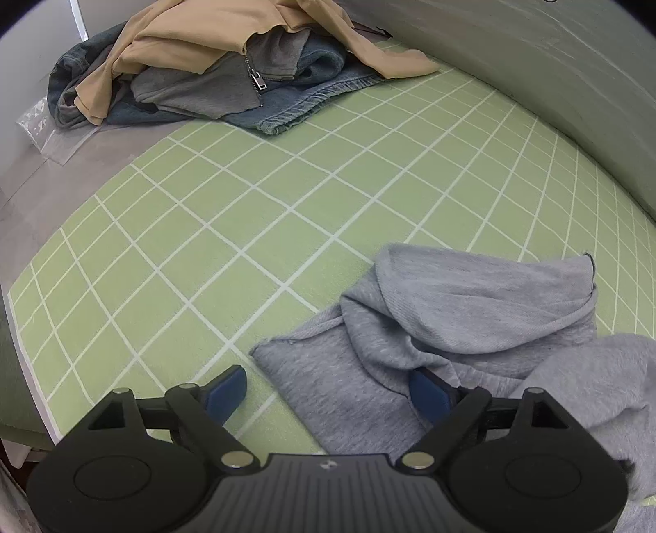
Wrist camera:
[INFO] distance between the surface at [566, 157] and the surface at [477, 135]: 0.147 metres
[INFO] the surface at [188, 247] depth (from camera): 0.190 metres
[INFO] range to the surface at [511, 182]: 0.235 metres
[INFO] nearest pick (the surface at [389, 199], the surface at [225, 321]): the surface at [225, 321]
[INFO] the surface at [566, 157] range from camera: 0.273 metres
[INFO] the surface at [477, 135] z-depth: 0.264 metres
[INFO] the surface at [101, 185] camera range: 0.219 metres
